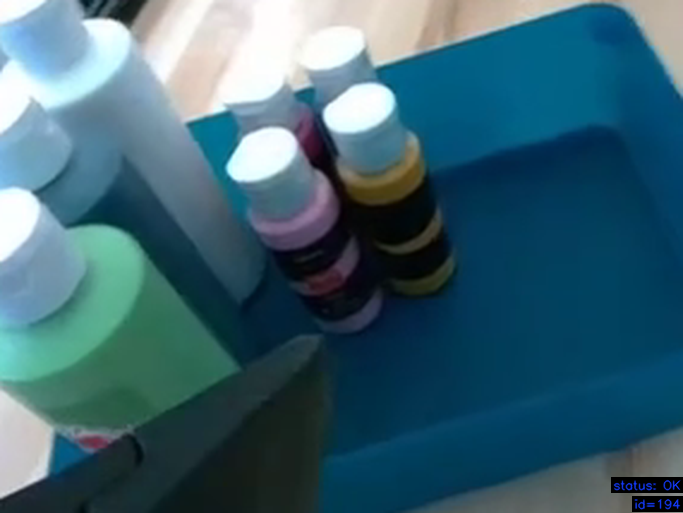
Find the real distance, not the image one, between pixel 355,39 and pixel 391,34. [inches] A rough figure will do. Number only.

7

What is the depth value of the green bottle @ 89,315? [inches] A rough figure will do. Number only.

8

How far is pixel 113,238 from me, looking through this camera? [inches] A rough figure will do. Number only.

9

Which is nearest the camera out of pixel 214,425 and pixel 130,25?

pixel 214,425

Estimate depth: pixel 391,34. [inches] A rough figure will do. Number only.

19

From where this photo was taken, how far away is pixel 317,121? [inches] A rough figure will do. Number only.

13

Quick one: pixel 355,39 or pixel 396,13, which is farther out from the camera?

pixel 396,13

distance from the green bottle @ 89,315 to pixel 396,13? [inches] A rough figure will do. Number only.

13

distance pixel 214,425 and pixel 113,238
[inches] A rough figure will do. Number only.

6

